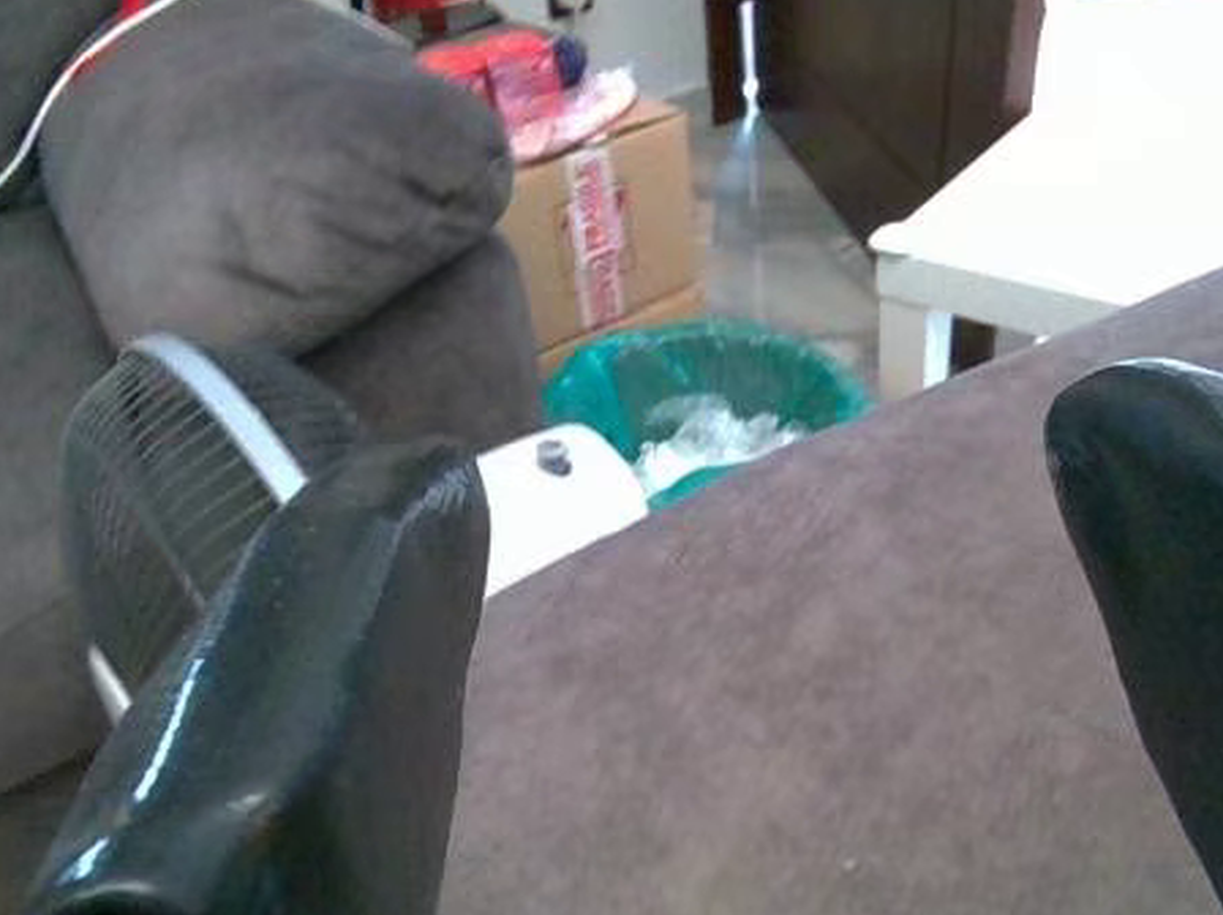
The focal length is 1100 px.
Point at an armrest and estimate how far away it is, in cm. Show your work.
Pixel: (260, 170)
Edge pixels: (85, 280), (410, 61)
Size in the image = sqrt((410 - 85)**2 + (280 - 61)**2) = 392 px
Actual size ~ 24.8 cm
Distance from the camera = focal length * actual size / size in the image = 1100 * 24.8 / 392 = 69.6 cm
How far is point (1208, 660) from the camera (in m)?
0.078
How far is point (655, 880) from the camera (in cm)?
24.5
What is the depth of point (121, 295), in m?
0.655
